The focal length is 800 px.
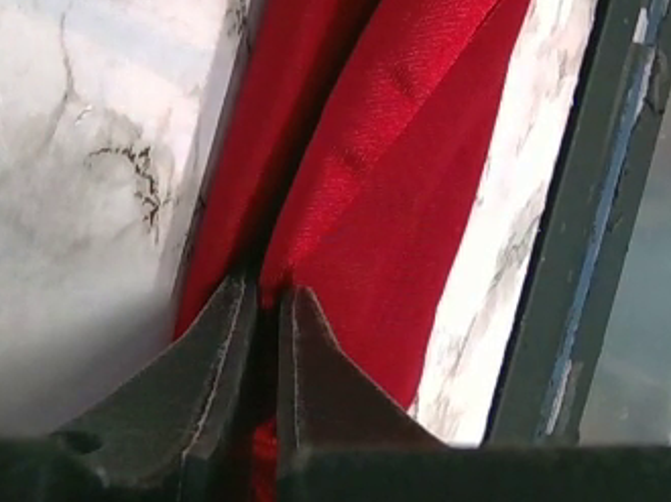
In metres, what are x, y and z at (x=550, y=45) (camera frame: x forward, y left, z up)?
(0.266, -0.072, 0.069)

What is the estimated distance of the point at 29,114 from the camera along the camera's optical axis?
0.107m

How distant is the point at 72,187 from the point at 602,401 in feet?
1.346

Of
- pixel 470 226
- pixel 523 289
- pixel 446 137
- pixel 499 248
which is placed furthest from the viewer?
pixel 523 289

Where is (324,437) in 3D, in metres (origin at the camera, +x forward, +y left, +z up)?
(0.079, 0.001, -0.018)

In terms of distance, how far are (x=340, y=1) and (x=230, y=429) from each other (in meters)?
0.081

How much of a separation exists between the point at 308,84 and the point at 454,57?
0.026m

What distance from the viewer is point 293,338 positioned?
11.1 centimetres

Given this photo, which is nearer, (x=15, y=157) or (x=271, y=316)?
(x=15, y=157)

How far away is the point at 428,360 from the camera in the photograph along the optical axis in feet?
0.798

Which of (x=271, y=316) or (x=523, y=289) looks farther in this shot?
(x=523, y=289)

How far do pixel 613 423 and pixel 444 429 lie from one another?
275 mm

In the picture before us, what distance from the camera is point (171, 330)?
142 mm

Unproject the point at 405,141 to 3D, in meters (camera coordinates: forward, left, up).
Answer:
(0.173, -0.015, 0.024)

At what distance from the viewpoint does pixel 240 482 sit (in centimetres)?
11.2

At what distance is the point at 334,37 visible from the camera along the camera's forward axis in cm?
14.2

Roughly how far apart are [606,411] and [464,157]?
32.8 centimetres

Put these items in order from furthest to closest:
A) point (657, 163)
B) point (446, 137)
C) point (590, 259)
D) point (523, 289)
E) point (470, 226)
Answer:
1. point (657, 163)
2. point (590, 259)
3. point (523, 289)
4. point (470, 226)
5. point (446, 137)

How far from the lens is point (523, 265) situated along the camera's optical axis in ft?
0.981

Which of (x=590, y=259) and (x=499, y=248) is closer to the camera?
(x=499, y=248)

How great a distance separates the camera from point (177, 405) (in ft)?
0.289

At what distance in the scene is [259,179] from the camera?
137 millimetres

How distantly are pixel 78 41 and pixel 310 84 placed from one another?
44 millimetres
